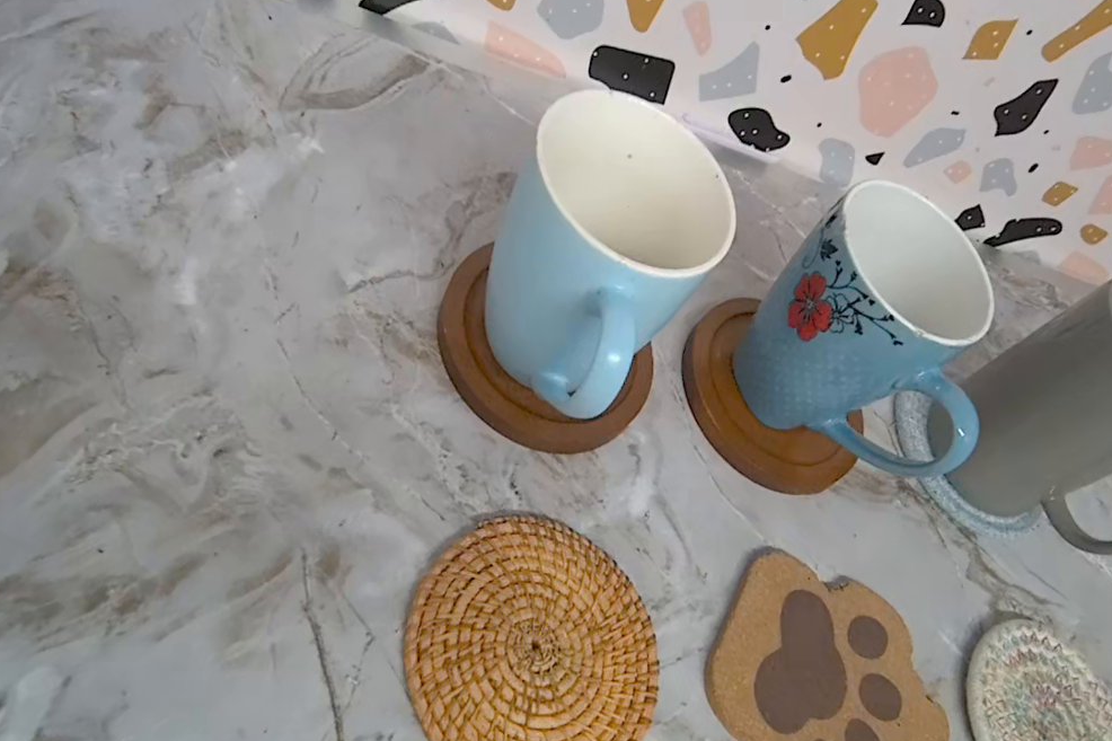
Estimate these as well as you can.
Which way along the image's horizontal axis does the grey-blue coaster at 976,525 need to go to meet the light blue cup at 621,219? Reply with left or right.
=> left
Which direction on screen, down or up, brings the grey-blue coaster at 976,525 to the light blue cup at 621,219?
=> up
With an aperture of 6 centimetres, is the gripper wide enough for the light blue cup at 621,219?
=> no
